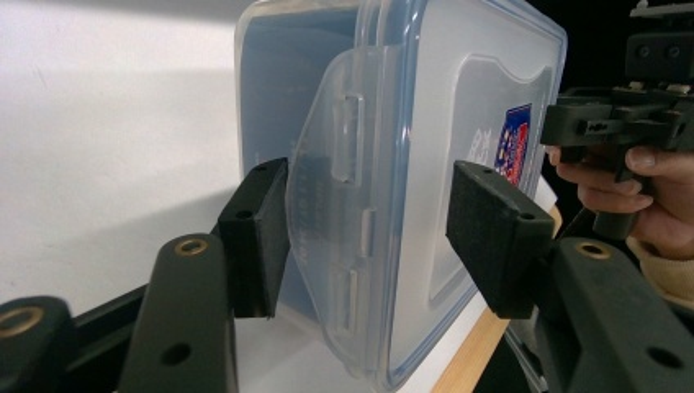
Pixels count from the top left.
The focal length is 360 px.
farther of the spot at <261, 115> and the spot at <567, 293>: The spot at <261, 115>
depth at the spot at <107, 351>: 6.3 cm
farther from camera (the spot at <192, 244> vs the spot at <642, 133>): The spot at <642, 133>
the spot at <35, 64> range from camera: 15.1 cm
